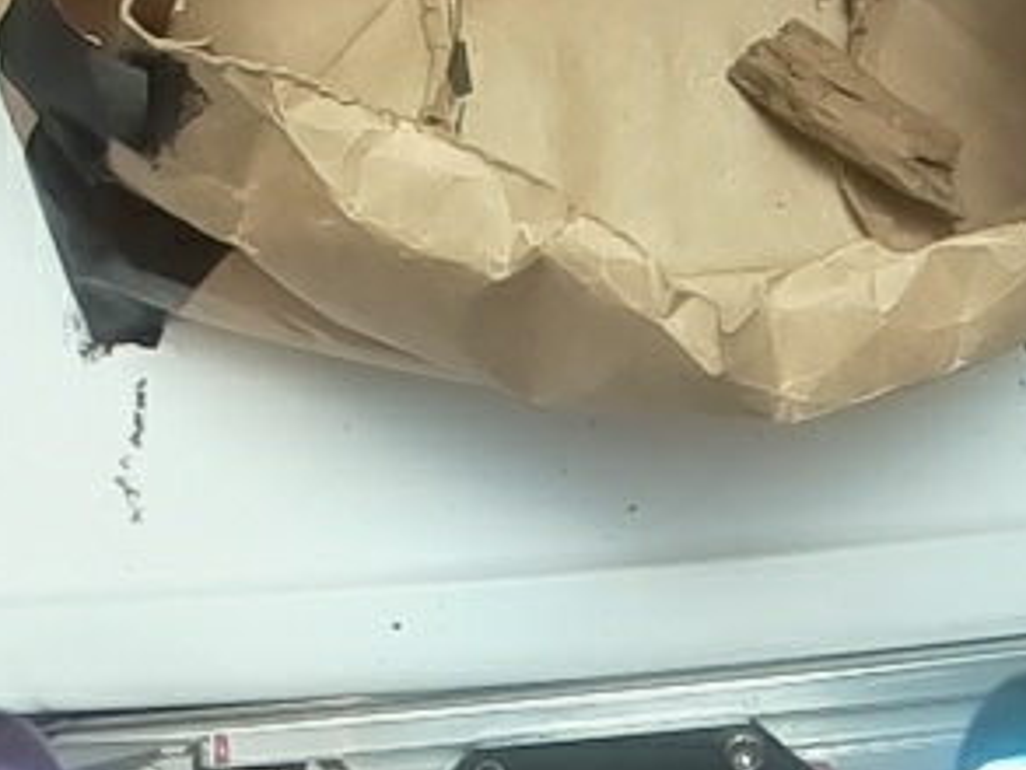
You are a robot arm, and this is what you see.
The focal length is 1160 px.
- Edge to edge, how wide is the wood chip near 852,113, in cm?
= 2.2
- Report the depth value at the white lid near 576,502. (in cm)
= 29.7
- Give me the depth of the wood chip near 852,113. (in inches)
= 11.2
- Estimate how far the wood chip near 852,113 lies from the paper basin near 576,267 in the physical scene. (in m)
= 0.132
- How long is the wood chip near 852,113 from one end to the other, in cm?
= 6.4
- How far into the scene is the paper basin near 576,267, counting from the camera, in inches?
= 7.4
